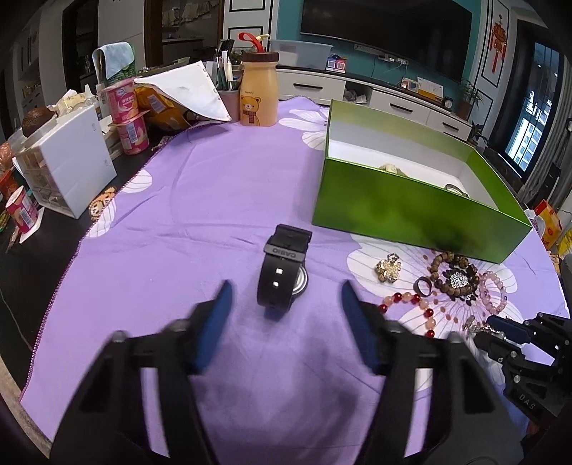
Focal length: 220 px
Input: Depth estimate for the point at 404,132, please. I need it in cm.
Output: 29.4 cm
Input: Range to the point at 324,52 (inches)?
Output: 50.6 in
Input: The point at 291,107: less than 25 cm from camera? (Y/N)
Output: N
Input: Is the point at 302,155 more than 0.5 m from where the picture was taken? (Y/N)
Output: N
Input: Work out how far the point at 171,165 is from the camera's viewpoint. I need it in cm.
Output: 26.0 cm
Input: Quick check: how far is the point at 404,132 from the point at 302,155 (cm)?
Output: 17.5 cm
